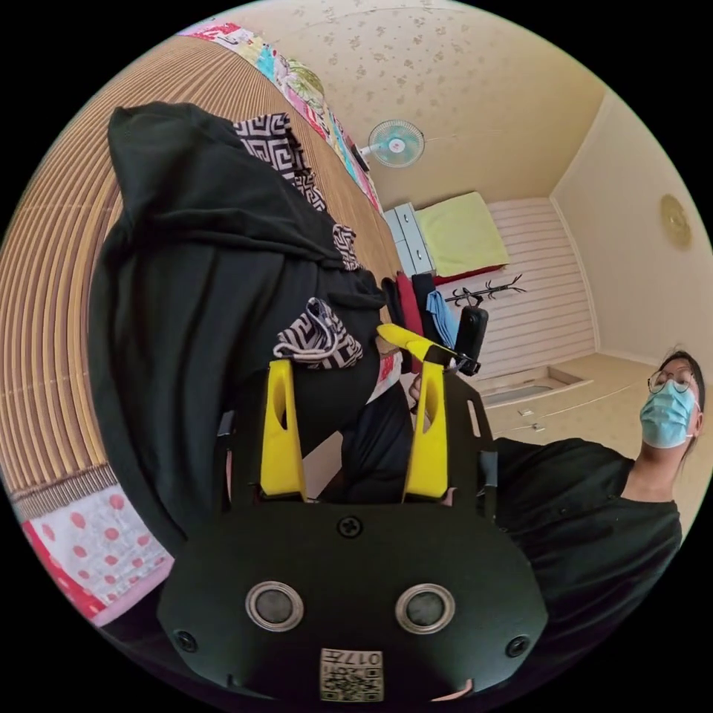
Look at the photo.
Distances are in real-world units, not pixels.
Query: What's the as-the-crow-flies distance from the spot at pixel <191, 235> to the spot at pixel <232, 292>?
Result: 66 mm
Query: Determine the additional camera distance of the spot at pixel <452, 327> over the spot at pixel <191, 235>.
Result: 734 mm
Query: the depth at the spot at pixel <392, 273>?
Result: 1132 mm
